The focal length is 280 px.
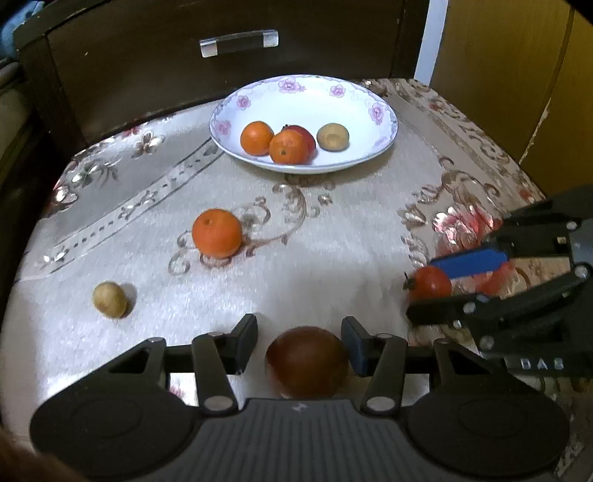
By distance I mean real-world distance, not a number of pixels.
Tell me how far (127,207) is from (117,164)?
82mm

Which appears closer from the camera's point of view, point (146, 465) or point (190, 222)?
point (146, 465)

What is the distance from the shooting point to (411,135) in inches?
10.80

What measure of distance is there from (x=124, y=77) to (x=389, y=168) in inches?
12.53

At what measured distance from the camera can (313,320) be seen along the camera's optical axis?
170 millimetres

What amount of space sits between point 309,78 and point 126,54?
22.4 cm

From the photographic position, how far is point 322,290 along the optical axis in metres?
0.18

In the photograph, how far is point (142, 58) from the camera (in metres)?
0.21

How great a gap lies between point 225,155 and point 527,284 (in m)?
0.30

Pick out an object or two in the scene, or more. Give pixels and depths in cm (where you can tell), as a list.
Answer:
- red tomato (430, 284): 15.5 cm
- yellow-brown cabinet (519, 74)
- small tan fruit (110, 299): 14.9 cm
- white flowered plate (386, 122): 23.9 cm
- dark brown-red fruit (308, 362): 11.4 cm
- clear handle (239, 43)

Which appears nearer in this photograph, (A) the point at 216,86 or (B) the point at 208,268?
(B) the point at 208,268

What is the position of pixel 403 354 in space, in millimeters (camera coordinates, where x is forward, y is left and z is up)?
(83, -35, -32)

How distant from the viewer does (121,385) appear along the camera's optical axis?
5.9 cm

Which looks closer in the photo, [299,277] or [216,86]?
[299,277]

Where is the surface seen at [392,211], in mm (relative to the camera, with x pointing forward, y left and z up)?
(216, -78, 38)

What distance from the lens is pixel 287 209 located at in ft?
0.71

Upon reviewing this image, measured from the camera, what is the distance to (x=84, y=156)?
0.26 meters

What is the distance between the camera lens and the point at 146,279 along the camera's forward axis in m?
0.18
